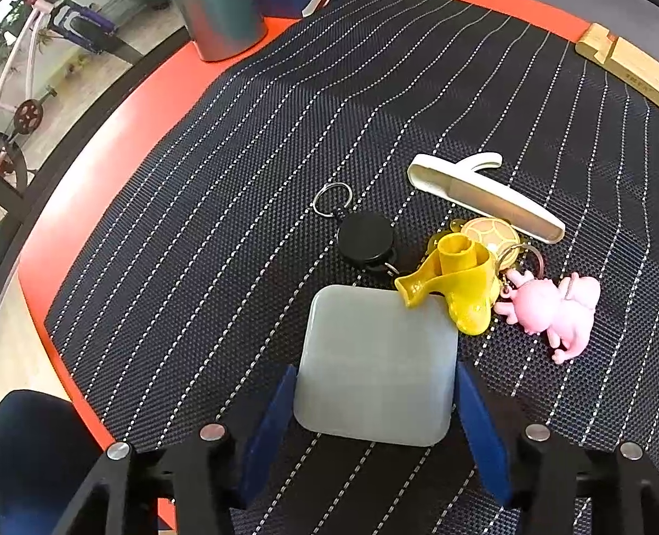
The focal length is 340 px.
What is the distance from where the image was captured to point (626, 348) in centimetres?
10.6

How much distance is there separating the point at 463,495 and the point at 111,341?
0.19 metres

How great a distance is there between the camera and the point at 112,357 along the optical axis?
0.15m

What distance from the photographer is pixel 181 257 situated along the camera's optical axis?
16.7cm

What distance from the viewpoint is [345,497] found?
0.358 ft

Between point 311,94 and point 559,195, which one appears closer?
point 559,195

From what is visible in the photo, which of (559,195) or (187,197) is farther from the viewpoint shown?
(187,197)

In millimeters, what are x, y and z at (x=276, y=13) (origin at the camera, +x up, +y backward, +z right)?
(243, -254, -60)

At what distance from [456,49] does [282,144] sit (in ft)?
0.49

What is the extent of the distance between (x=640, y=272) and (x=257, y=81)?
0.850 ft

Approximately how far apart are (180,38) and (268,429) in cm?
160.9

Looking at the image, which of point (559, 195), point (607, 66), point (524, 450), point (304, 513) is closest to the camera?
point (524, 450)

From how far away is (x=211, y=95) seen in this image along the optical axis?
217 millimetres

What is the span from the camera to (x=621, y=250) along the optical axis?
0.12m

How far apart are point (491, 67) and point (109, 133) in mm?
316

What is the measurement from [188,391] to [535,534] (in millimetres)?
143

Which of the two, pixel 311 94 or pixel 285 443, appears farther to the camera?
pixel 311 94

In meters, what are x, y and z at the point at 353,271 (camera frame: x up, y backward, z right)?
(-0.002, -0.146, 0.010)

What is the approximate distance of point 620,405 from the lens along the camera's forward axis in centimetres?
9.7

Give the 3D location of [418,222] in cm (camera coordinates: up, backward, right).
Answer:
(2.1, -15.0, 4.0)

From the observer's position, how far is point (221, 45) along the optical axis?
23.2 cm

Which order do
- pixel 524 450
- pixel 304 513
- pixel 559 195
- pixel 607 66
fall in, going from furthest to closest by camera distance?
pixel 607 66
pixel 559 195
pixel 304 513
pixel 524 450

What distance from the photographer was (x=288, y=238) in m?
0.16
